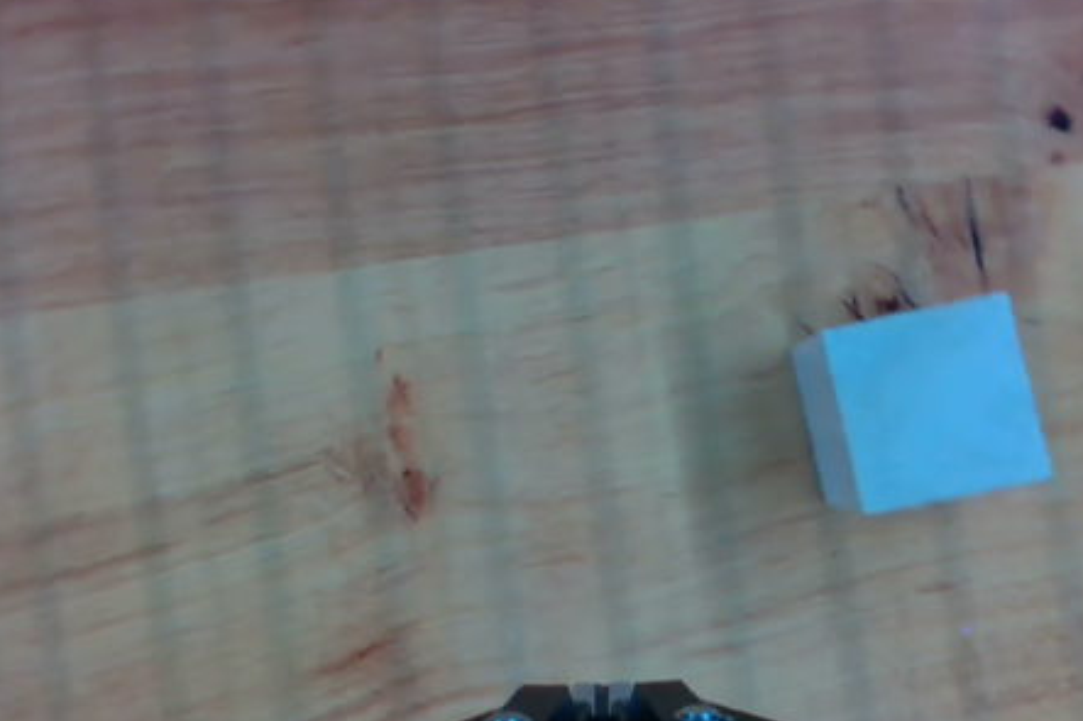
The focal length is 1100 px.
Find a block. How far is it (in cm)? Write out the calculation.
Pixel: (913, 382)
Edge pixels: (811, 433), (1028, 384)
Apparent size = √((1028 - 811)² + (433 - 384)²) = 222 px
Real size ≈ 7.2 cm
Depth = focal length · real size / apparent size = 1100 · 7.2 / 222 = 35.7 cm
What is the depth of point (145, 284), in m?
0.398
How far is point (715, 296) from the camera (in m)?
0.400
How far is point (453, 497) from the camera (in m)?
0.398
